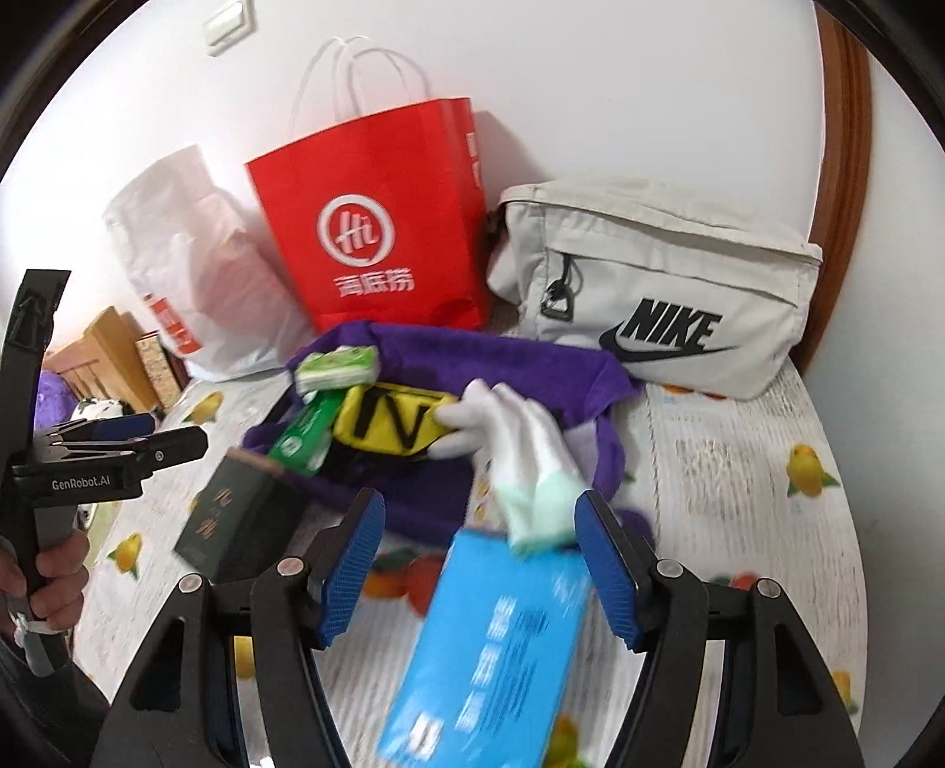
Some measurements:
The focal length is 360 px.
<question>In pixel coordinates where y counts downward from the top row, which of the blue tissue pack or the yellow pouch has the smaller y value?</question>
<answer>the yellow pouch</answer>
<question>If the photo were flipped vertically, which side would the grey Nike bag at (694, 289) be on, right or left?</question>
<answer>right</answer>
